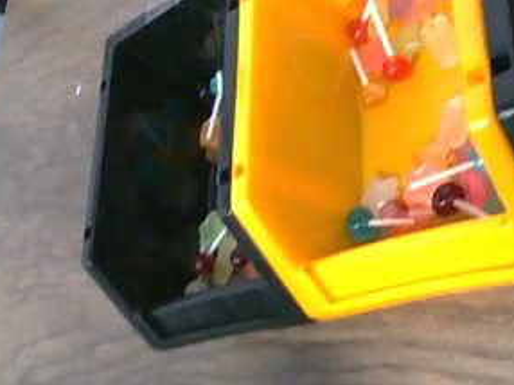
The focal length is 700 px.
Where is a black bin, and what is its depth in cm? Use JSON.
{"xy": [155, 179], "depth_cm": 41.0}
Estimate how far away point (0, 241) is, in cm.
63.6
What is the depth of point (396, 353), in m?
0.318
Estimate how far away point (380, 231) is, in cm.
32.3
